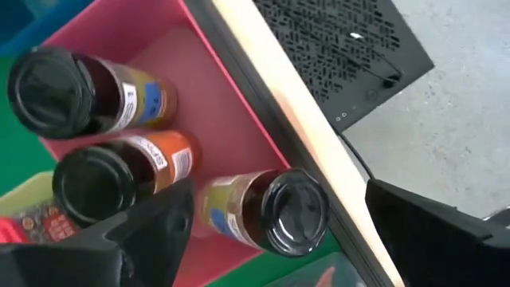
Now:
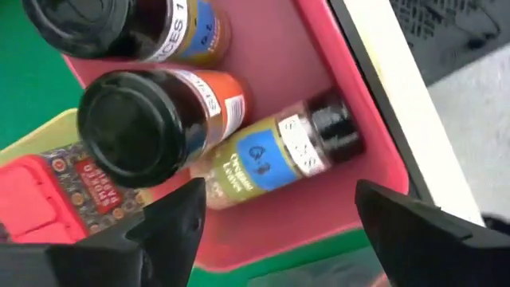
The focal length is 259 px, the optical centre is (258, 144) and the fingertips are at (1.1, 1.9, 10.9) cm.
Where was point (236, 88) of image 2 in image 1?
[183, 143]
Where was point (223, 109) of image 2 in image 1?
[170, 162]
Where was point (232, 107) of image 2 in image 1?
[179, 159]
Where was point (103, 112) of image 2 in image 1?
[73, 177]
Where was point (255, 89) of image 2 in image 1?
[201, 141]
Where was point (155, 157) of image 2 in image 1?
[117, 204]
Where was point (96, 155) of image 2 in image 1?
[68, 209]
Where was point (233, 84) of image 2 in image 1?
[181, 140]
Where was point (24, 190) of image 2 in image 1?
out of view
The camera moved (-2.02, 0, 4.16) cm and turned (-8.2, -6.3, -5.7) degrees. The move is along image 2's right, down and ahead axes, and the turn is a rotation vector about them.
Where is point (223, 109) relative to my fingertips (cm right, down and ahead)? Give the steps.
In image 1: (170, 162)
Lens distortion: small
With the camera's turn undone = (170, 162) rotated by (8.2, 6.3, 5.7) degrees = (201, 118)
Disparity in x = 201 - 223 = -22 px
Pixels from centre = 201 - 258 = -57 px
Depth = (focal length * move right - pixels from centre * move ahead) / disparity = (259 * (-2.02) - (-57) * 4.16) / (-22) = (-523.18 - (-237.12)) / (-22) = -286.06 / (-22) = 13.0 cm
Right of the camera = (x - centre x) * depth / focal length = (223 - 258) * 13.0 / 259 = -1.8 cm
Down from the camera = (y - centre y) * depth / focal length = (109 - 144) * 13.0 / 259 = -1.8 cm
From the fingertips = (right, down, depth) - fingertips = (-1.8, -1.8, 13.0) - (1.1, 1.9, 10.9) = (-2.9, -3.7, 2.1) cm
Would the fingertips close on that exact spot? no
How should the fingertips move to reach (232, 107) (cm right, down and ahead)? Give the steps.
In image 1: (179, 159)
Lens distortion: small
With the camera's turn undone = (179, 159) rotated by (8.2, 6.3, 5.7) degrees = (210, 116)
Disparity in x = 210 - 232 = -22 px
Pixels from centre = 210 - 258 = -48 px
Depth = (focal length * move right - pixels from centre * move ahead) / disparity = (259 * (-2.02) - (-48) * 4.16) / (-22) = (-523.18 - (-199.68)) / (-22) = -323.5 / (-22) = 14.7 cm
Right of the camera = (x - centre x) * depth / focal length = (232 - 258) * 14.7 / 259 = -1.5 cm
Down from the camera = (y - centre y) * depth / focal length = (107 - 144) * 14.7 / 259 = -2.1 cm
From the fingertips = (right, down, depth) - fingertips = (-1.5, -2.1, 14.7) - (1.1, 1.9, 10.9) = (-2.6, -4.0, 3.8) cm
Would the fingertips close on that exact spot? no
